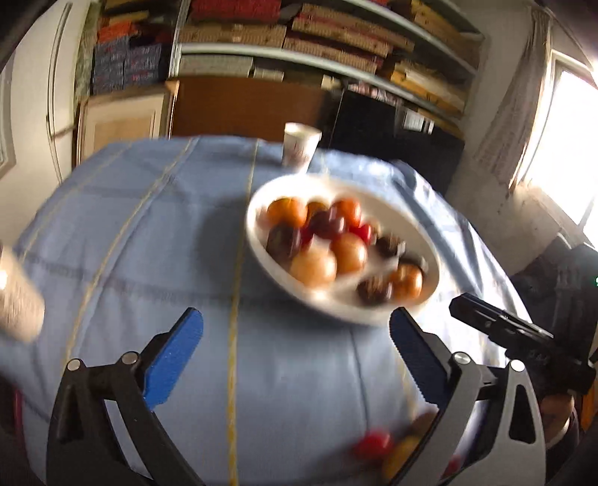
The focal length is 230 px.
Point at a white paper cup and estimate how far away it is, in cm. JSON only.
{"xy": [299, 149], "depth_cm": 40.5}
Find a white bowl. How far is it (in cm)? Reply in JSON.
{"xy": [378, 318], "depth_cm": 18.3}
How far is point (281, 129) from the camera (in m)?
1.143
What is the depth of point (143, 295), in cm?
18.2
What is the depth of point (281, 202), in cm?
26.4
